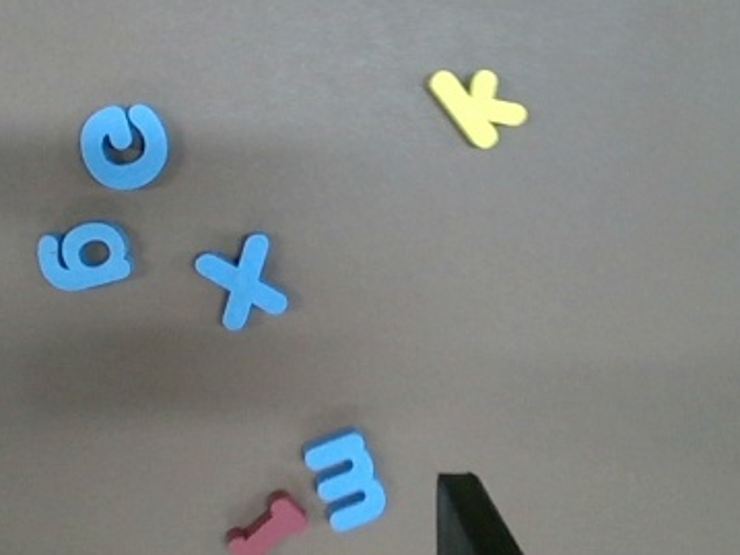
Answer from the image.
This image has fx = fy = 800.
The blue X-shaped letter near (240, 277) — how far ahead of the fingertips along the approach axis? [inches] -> 5.4
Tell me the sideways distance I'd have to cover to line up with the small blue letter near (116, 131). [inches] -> left by 1.5
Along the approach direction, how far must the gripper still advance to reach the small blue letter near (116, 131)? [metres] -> 0.136
